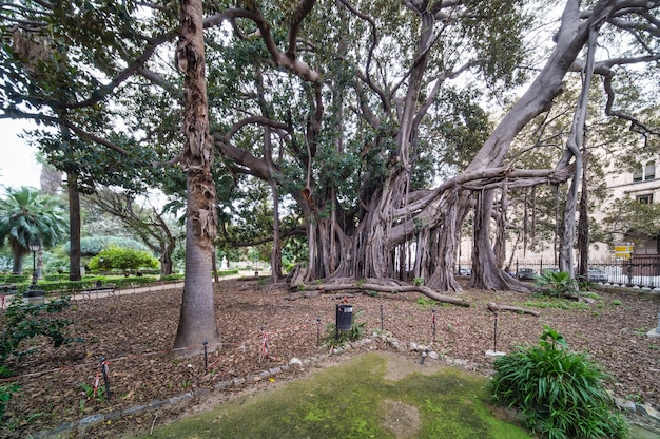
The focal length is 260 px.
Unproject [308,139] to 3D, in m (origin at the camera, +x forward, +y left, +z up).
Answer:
(9.09, 0.75, 2.75)

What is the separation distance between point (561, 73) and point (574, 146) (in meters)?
2.70

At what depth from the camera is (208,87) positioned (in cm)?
720

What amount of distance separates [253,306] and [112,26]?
19.2 ft

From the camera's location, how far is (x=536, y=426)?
85.3 inches

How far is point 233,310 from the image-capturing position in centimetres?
622

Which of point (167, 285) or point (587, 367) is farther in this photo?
point (167, 285)

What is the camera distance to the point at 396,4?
746cm

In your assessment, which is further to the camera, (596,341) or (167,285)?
(167,285)

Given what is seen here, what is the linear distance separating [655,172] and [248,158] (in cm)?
2643

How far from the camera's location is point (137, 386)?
2.76 metres

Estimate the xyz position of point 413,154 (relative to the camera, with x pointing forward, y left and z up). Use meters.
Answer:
(9.53, -3.03, 2.34)

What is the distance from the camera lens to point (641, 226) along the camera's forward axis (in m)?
13.5

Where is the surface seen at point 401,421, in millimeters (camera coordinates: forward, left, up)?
(2291, -619, -1755)

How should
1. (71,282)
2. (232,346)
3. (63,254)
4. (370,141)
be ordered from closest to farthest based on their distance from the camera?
1. (232,346)
2. (370,141)
3. (71,282)
4. (63,254)

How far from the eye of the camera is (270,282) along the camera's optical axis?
10.6 m

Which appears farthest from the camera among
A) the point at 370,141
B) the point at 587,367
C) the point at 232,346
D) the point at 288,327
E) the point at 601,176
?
the point at 601,176

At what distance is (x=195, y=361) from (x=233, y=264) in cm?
3608

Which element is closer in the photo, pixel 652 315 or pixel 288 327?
pixel 288 327

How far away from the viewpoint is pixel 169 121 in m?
7.12

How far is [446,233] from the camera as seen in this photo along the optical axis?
27.4ft

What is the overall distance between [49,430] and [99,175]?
6.14 m

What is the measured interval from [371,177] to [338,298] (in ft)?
14.3
